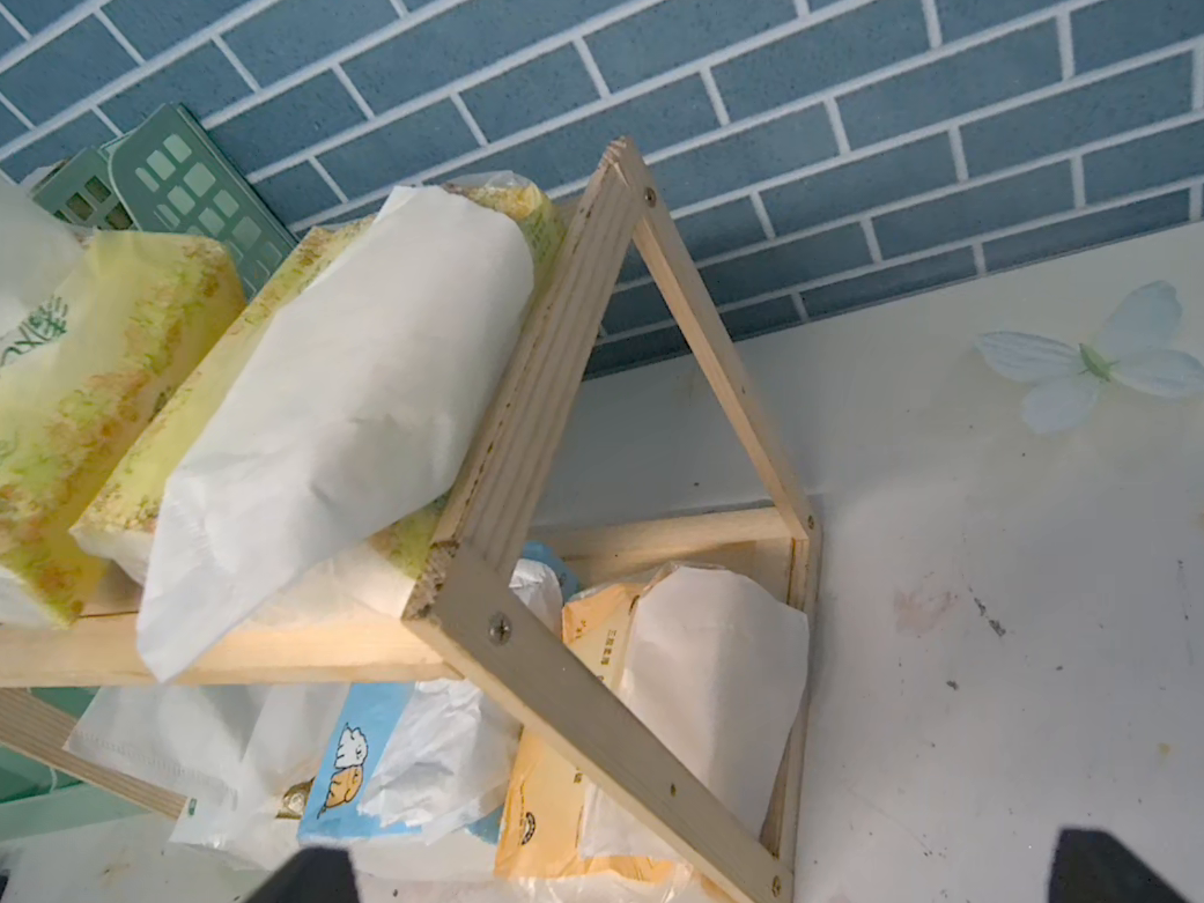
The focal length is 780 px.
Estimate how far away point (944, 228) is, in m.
0.515
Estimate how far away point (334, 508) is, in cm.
16.0
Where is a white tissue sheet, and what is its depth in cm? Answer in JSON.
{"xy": [335, 439], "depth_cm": 16.7}
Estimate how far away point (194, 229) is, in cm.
52.3
